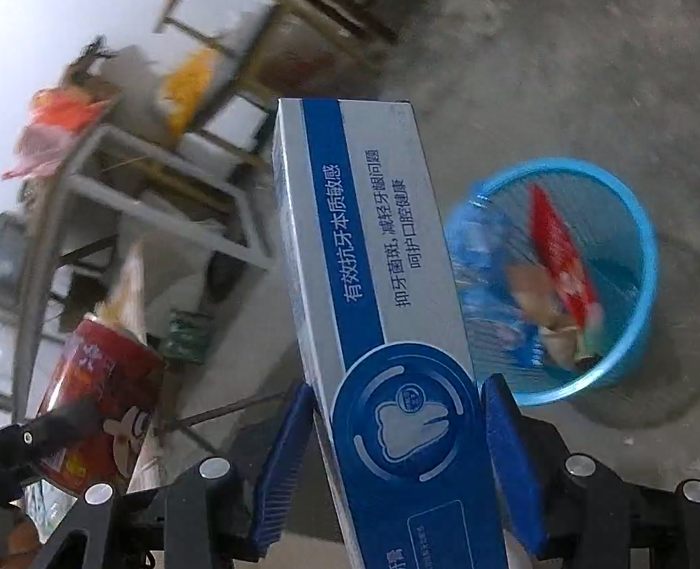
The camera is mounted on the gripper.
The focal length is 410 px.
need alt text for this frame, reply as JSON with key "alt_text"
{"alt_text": "Robot gripper holding a printed carton with a tooth logo in a cluttered room"}
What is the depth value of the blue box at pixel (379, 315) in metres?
The blue box at pixel (379, 315) sits about 0.114 meters away.
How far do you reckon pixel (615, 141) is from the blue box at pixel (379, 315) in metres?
0.634 meters or so.
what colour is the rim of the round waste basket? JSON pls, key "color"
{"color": "light blue"}
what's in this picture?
A gripper with blue-padded jaws holds a blue and white box with a tooth logo and Chinese text, above a concrete floor with a basket of rubbish, a red can and some furniture around it.
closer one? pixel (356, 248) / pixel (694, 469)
Pixel (356, 248) is nearer the lens.
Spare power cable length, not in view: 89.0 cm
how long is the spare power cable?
89.0 cm
